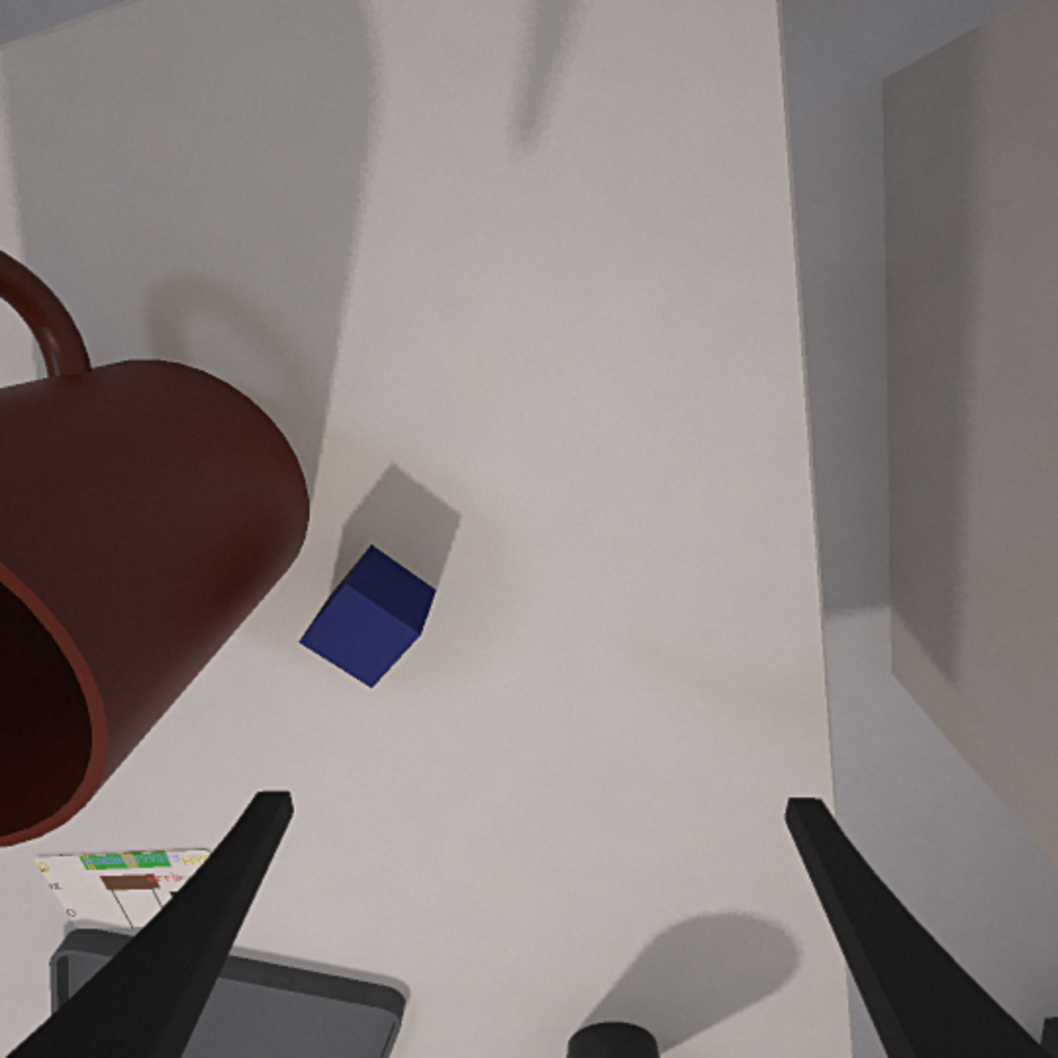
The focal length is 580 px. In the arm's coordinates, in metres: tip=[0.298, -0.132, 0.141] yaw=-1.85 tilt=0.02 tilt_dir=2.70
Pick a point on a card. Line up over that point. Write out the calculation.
Card: at (118, 884)
Going straight down, the gripper lands at: (542, 550)
Gap right in the picture ≈ -0.205 m
Gap up in the picture ≈ -0.185 m
Picture right, in the arm's axes = (cos(yaw), sin(yaw)) = (cos(-1.85), sin(-1.85)) = (-0.276, -0.961)
Picture up, in the arm's axes = (-sin(yaw), cos(yaw)) = (0.961, -0.276)
Move = gap right × picture right + gap up × picture up = -0.205 × (-0.276, -0.961) + (-0.185) × (0.961, -0.276) = (-0.121, 0.248) m
Goal = tip + move = (0.298, -0.132) + (-0.121, 0.248) = (0.177, 0.116) m
Length of the move = √((-0.121)² + 0.248²) = 0.276 m
Lined up before moving (within 0.02 m)? 0.276 ≥ 0.02, so no
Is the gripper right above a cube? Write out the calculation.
Cube: at (371, 618)
Going straight down, the gripper lands at: (542, 550)
Gap right in the picture ≈ -0.054 m
Gap up in the picture ≈ -0.011 m
Picture right, in the arm's axes = (cos(yaw), sin(yaw)) = (cos(-1.85), sin(-1.85)) = (-0.276, -0.961)
Picture up, in the arm's axes = (-sin(yaw), cos(yaw)) = (0.961, -0.276)
Move = gap right × picture right + gap up × picture up = -0.054 × (-0.276, -0.961) + (-0.011) × (0.961, -0.276) = (0.004, 0.055) m
Goal = tip + move = (0.298, -0.132) + (0.004, 0.055) = (0.302, -0.077) m
Length of the move = √(0.004² + 0.055²) = 0.055 m
Lined up (within 0.02 m)? 0.055 ≥ 0.02, so no
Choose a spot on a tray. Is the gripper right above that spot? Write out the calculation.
Tray: at (257, 1011)
Going straight down, the gripper lands at: (542, 550)
Gap right in the picture ≈ -0.155 m
Gap up in the picture ≈ -0.286 m
Picture right, in the arm's axes = (cos(yaw), sin(yaw)) = (cos(-1.85), sin(-1.85)) = (-0.276, -0.961)
Picture up, in the arm's axes = (-sin(yaw), cos(yaw)) = (0.961, -0.276)
Move = gap right × picture right + gap up × picture up = -0.155 × (-0.276, -0.961) + (-0.286) × (0.961, -0.276) = (-0.232, 0.228) m
Goal = tip + move = (0.298, -0.132) + (-0.232, 0.228) = (0.066, 0.096) m
Length of the move = √((-0.232)² + 0.228²) = 0.325 m
Lined up (within 0.02 m)? 0.325 ≥ 0.02, so no
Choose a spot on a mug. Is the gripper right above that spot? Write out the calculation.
Mug: at (71, 522)
Going straight down, the gripper lands at: (542, 550)
Gap right in the picture ≈ -0.089 m
Gap up in the picture ≈ 0.047 m
Picture right, in the arm's axes = (cos(yaw), sin(yaw)) = (cos(-1.85), sin(-1.85)) = (-0.276, -0.961)
Picture up, in the arm's axes = (-sin(yaw), cos(yaw)) = (0.961, -0.276)
Move = gap right × picture right + gap up × picture up = -0.089 × (-0.276, -0.961) + 0.047 × (0.961, -0.276) = (0.070, 0.073) m
Goal = tip + move = (0.298, -0.132) + (0.070, 0.073) = (0.368, -0.059) m
Length of the move = √(0.070² + 0.073²) = 0.101 m
Lined up (within 0.02 m)? 0.101 ≥ 0.02, so no
